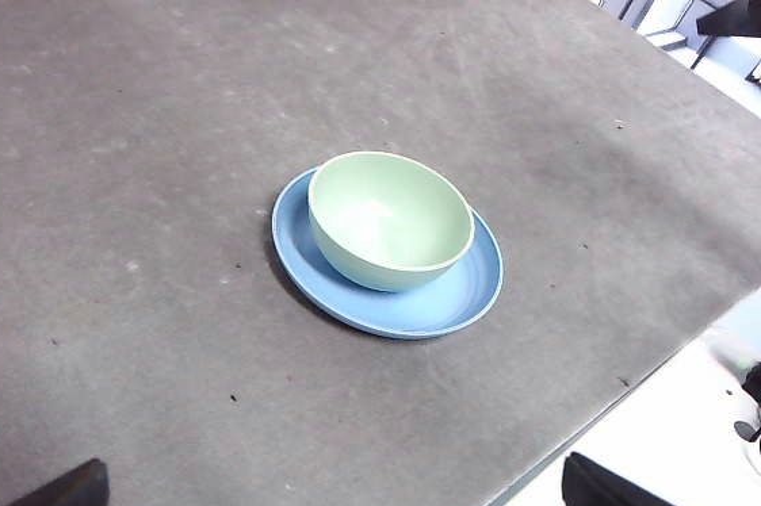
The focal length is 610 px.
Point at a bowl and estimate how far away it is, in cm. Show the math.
Position in the image: (392, 223)
Endpoints: (310, 221), (473, 221)
Apparent span = 473 - 310 = 163 px
Physical span ≈ 13.6 cm
Depth = focal length * physical span / apparent span = 610 * 13.6 / 163 = 50.9 cm
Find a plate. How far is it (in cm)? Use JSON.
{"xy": [450, 303], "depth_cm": 50.7}
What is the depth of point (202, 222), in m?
0.513
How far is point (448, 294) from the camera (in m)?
0.515
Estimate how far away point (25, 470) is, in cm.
35.7
